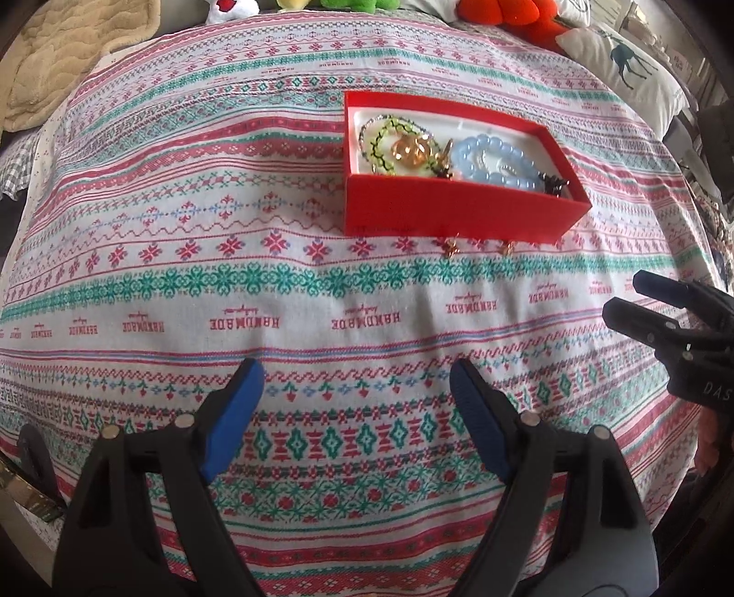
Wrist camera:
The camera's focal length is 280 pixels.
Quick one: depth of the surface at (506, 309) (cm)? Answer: About 17 cm
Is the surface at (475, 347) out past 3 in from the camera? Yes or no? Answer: Yes
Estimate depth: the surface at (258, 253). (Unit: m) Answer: About 0.16 m
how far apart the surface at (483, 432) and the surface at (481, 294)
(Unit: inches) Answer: About 4 in
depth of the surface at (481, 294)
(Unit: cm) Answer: About 17 cm
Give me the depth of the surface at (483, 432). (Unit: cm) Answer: About 8 cm
